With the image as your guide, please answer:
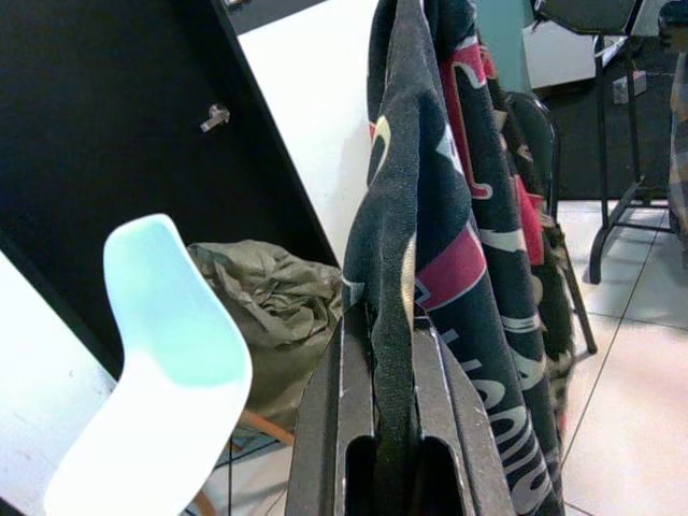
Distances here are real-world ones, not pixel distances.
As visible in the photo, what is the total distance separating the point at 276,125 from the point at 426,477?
1.33 m

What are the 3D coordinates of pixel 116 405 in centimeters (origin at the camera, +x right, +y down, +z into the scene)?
(-48.9, 31.6, 91.6)

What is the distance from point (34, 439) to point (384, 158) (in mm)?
1158

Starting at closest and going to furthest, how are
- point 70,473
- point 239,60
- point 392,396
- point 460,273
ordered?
1. point 392,396
2. point 460,273
3. point 70,473
4. point 239,60

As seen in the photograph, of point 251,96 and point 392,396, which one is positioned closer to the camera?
point 392,396

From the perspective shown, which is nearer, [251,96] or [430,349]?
[430,349]

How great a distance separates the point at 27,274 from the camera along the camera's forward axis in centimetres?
91.1

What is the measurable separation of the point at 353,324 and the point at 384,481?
0.03 m

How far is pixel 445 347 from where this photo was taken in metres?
0.08

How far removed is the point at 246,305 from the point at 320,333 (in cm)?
19.7

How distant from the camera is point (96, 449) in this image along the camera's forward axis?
842 mm

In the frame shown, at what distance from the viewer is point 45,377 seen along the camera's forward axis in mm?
942

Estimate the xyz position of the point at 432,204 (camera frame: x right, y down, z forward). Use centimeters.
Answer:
(2.1, -1.3, 10.7)

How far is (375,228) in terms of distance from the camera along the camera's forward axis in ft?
0.31

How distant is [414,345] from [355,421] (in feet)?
0.06

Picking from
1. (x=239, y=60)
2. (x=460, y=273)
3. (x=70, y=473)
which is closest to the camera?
(x=460, y=273)

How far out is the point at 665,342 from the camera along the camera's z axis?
1.04 meters

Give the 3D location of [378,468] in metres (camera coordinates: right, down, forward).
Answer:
(0.005, 0.034, 0.070)

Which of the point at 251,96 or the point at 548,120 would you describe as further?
the point at 251,96

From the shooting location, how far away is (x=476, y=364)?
4.64 inches

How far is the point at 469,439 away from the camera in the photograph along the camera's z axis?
6.7cm

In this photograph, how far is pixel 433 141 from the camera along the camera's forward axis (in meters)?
0.10

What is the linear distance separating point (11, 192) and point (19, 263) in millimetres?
149
